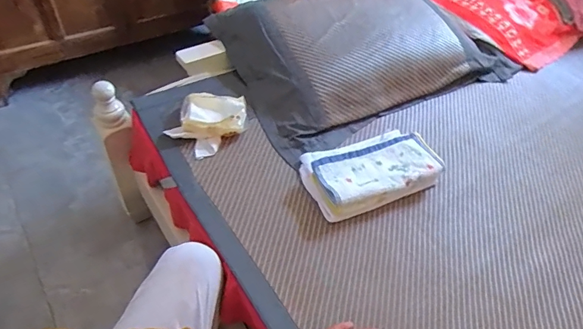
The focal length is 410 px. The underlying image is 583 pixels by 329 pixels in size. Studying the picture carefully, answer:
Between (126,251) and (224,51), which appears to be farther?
(126,251)

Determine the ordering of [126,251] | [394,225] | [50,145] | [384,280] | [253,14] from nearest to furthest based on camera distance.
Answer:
[384,280], [394,225], [253,14], [126,251], [50,145]

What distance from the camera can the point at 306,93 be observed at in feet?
2.894

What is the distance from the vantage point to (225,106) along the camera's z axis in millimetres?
849

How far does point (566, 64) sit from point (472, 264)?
78.6 centimetres

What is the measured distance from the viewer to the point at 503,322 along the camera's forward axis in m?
0.657

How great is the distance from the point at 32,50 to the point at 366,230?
4.566ft

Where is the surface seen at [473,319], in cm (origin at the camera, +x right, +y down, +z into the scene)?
(29.0, 24.5, 65.4)

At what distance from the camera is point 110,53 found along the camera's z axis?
5.382ft

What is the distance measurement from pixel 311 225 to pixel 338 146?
0.687 ft

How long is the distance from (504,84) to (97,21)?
1429mm

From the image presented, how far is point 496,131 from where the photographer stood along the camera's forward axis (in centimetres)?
96.6

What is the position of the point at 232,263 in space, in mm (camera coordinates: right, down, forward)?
(-99, 166, 692)

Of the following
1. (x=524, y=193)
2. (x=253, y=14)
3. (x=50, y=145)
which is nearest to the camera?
(x=524, y=193)

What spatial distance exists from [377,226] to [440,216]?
0.133 meters

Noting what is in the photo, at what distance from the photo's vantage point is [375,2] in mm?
1064

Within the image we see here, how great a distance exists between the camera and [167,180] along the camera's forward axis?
82.2 centimetres

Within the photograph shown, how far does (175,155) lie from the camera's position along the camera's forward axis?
0.815 metres

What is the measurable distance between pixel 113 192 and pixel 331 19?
817 millimetres

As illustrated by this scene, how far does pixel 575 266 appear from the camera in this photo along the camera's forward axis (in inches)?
28.87

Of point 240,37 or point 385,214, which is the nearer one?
point 385,214

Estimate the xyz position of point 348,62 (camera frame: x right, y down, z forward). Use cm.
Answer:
(12.9, -23.1, 93.6)

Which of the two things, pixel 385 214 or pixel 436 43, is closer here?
pixel 385 214
